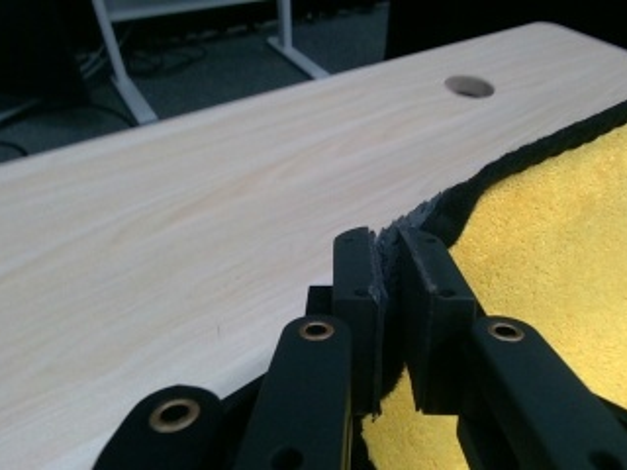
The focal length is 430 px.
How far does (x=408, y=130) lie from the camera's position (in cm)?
35.2

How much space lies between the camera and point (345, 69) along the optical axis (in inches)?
78.59

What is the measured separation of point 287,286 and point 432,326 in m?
0.164

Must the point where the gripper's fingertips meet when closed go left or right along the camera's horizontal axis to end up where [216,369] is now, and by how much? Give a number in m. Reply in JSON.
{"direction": "left", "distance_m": 0.064}

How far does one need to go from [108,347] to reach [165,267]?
0.172 ft

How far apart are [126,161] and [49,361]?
0.157m

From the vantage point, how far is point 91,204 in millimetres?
283

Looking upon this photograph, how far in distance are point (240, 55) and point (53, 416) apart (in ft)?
7.077

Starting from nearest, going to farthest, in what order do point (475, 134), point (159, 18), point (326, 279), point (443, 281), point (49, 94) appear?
point (443, 281)
point (326, 279)
point (475, 134)
point (49, 94)
point (159, 18)

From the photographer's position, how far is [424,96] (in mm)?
394

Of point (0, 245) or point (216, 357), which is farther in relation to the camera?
point (0, 245)

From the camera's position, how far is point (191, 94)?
1.823 m

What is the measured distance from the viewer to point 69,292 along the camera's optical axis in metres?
0.234

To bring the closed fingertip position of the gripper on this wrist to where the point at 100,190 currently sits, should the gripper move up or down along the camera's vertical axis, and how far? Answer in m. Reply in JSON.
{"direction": "up", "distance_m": 0.037}

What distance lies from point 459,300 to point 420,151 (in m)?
0.273

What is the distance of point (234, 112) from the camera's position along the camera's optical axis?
14.44 inches

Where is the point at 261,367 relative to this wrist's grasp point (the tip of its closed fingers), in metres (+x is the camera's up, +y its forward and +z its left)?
(-0.055, 0.091, 0.043)

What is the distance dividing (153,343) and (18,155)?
65.14 inches

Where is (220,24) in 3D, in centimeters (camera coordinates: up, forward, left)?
(108.9, 223.3, 47.7)

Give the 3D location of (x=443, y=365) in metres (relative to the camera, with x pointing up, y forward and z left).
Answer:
(-0.024, 0.078, -0.024)

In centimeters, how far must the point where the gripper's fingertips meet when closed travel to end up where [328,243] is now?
14.7

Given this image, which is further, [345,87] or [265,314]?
[345,87]

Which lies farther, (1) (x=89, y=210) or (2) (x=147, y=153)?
(2) (x=147, y=153)

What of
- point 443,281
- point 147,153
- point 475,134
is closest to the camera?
point 443,281

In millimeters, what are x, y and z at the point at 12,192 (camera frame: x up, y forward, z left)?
(27, 291, 195)

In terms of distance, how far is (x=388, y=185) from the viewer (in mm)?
300

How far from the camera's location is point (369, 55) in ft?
6.913
